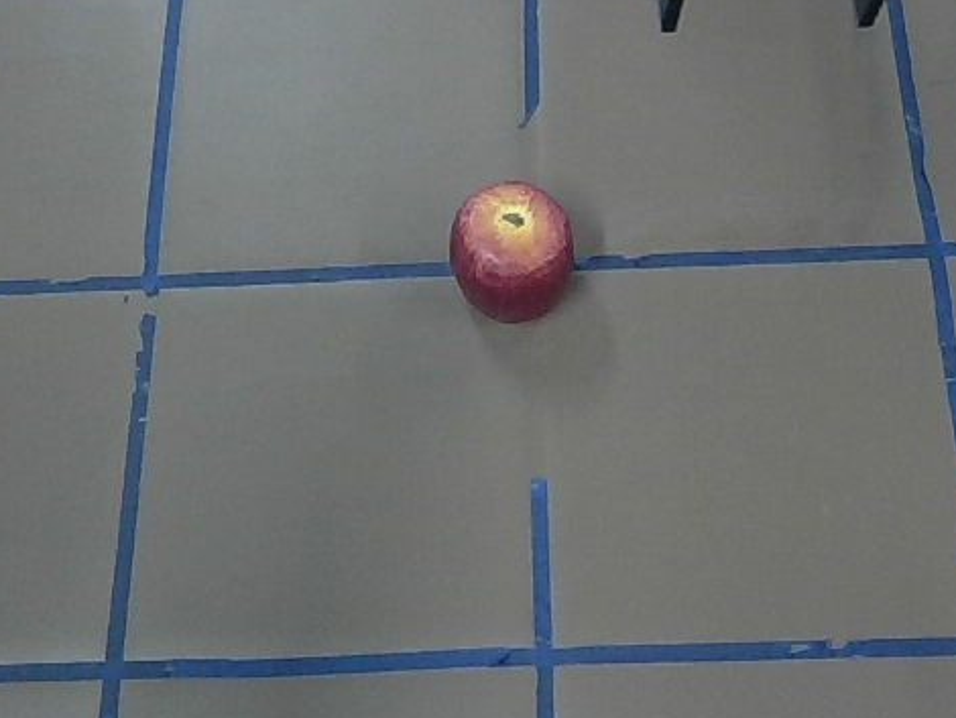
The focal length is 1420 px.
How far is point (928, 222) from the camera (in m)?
0.880
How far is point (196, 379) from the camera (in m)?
0.866
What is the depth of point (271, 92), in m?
0.946
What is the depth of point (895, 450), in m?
0.825
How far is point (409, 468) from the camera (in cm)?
83.4
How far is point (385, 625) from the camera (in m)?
0.797
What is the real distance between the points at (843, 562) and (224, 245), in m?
0.423
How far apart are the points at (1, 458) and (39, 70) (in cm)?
27.5
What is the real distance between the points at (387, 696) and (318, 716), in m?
0.039
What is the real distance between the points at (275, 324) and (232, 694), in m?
0.221
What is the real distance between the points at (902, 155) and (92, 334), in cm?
52.0
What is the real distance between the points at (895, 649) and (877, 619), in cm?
1.8
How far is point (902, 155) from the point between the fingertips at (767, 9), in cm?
27.4
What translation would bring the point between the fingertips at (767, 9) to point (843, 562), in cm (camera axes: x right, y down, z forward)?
6.7, 28.4, 13.4
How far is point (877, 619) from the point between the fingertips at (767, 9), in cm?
34.4
